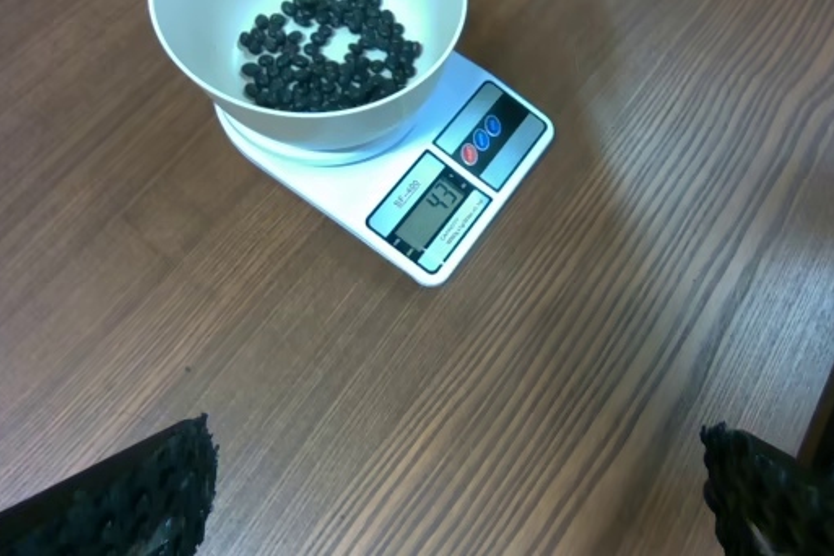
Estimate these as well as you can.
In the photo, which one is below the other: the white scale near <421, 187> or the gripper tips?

the gripper tips

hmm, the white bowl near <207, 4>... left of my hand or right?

left

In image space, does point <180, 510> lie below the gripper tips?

yes

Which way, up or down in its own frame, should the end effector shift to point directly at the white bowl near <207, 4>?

up

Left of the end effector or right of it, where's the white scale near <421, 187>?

left

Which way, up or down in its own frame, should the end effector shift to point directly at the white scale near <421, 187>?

down

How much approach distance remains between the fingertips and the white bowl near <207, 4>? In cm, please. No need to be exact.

27 cm

